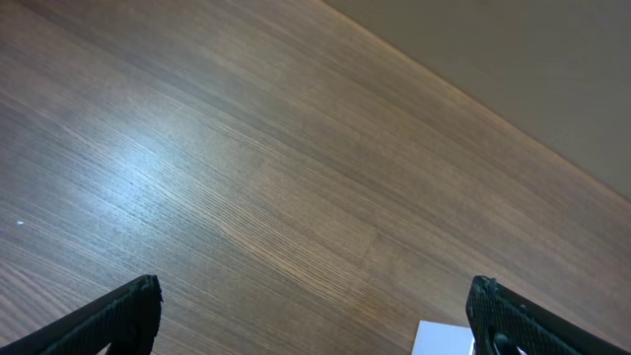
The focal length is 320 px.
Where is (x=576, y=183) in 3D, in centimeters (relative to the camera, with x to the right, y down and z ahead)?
(42.0, 0.9, 51.1)

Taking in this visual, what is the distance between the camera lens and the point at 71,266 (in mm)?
304

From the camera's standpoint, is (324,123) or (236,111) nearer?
(236,111)

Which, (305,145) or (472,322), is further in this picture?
(305,145)

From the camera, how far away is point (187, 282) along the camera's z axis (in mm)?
325

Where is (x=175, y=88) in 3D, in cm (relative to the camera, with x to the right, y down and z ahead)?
(-17.5, -11.2, 39.5)

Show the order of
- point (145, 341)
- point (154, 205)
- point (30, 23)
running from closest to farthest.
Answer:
1. point (145, 341)
2. point (154, 205)
3. point (30, 23)

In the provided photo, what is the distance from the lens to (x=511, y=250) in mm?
436

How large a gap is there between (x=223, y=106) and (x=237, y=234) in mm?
162

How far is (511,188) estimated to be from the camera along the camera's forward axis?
47.3 centimetres

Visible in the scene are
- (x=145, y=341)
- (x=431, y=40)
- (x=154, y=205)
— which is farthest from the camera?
(x=431, y=40)

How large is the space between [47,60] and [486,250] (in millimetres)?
591

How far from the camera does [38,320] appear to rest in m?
0.28

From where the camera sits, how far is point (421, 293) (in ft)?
1.26

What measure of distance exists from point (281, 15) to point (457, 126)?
317 mm

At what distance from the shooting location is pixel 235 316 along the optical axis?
32.5 cm

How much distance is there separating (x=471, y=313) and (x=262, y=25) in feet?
1.54

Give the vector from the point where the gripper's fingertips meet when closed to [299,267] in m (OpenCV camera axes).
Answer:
(-0.018, 0.066, 0.262)

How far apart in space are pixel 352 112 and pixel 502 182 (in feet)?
0.81

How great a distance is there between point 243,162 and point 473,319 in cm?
32.7

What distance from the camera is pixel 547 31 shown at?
0.39 meters

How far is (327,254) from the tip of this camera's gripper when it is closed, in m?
0.28

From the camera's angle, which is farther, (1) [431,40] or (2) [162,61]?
(1) [431,40]

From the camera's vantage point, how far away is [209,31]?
0.44m

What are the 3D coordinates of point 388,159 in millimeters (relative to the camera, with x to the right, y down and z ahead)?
(99, -26, 437)

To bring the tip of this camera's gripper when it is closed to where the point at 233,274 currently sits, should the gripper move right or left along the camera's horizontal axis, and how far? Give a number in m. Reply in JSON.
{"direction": "left", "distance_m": 0.087}

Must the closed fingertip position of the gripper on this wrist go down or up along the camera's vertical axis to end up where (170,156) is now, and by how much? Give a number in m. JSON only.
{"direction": "up", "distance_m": 0.059}
